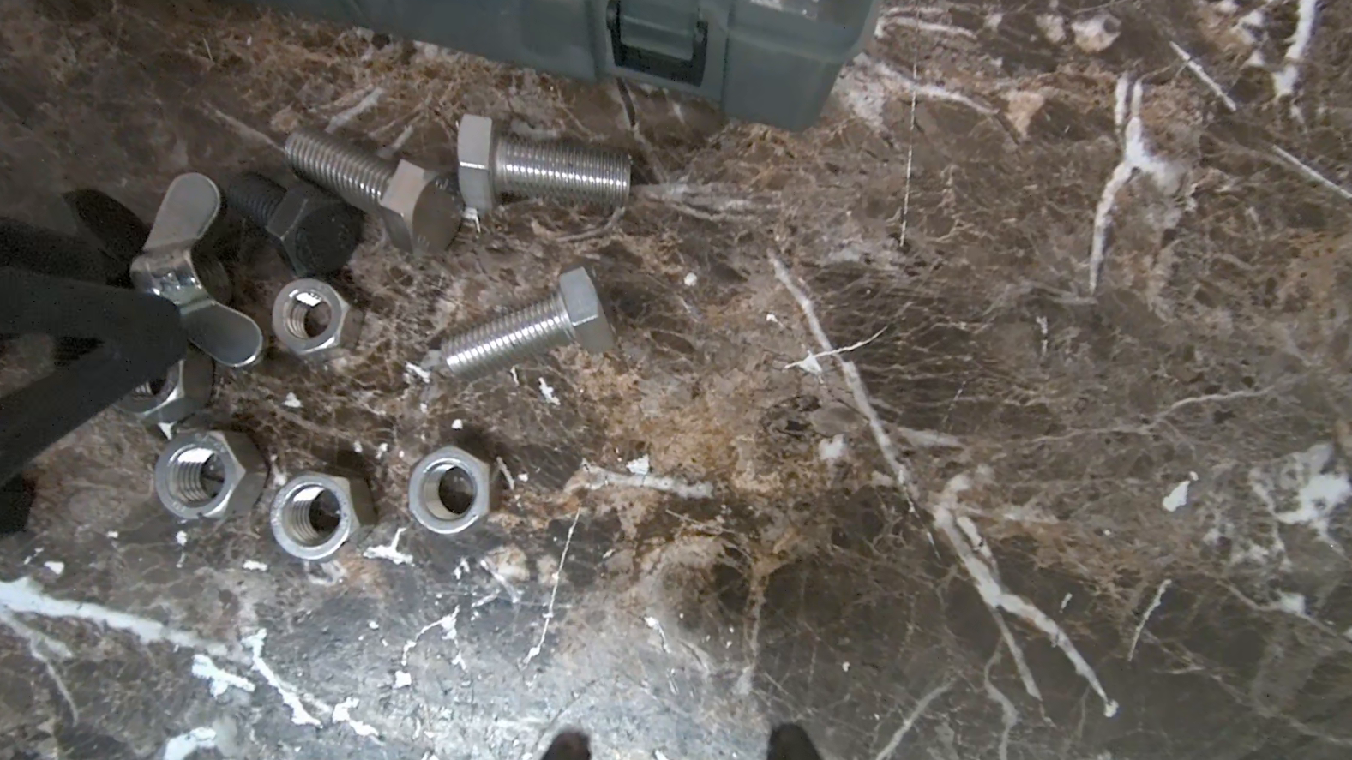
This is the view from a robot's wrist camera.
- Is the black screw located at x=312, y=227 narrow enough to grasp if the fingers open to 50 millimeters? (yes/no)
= Yes.
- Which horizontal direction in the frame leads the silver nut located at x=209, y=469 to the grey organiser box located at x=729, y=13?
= right
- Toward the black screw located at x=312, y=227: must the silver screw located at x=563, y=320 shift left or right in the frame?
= left
